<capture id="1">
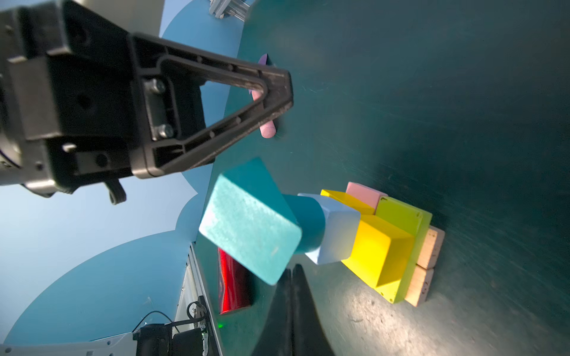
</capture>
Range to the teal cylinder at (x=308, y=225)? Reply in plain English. Approximately 102 millimeters.
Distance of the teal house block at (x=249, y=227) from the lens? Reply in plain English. Its depth is about 80 millimeters.
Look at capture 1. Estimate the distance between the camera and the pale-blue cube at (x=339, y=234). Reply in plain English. Roughly 115 millimeters from the viewpoint.
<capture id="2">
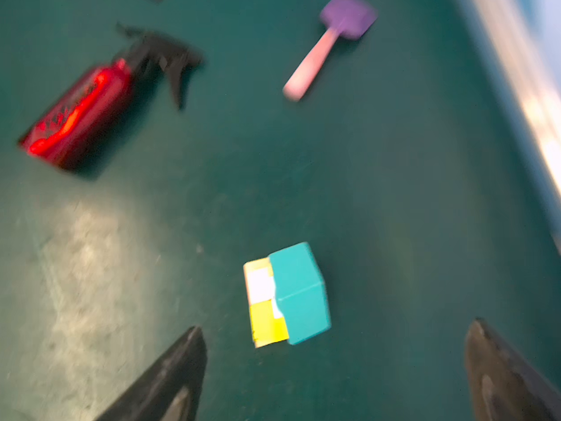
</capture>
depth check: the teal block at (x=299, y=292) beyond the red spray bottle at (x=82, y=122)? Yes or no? no
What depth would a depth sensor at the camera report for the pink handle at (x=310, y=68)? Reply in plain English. It's 370 millimeters away.
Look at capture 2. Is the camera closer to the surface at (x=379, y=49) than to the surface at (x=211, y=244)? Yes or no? no
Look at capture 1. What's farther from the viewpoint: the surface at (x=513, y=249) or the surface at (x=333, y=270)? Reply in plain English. The surface at (x=333, y=270) is the farther one.
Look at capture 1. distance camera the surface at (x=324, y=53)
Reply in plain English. I'd estimate 273 millimeters.
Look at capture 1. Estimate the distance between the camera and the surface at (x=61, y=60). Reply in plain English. Around 73 millimeters.
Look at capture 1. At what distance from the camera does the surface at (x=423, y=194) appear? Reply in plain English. About 151 millimeters from the camera.
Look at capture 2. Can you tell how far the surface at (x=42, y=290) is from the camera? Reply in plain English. 336 millimeters or so.
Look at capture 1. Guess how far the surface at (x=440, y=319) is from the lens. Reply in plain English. About 132 millimeters from the camera.
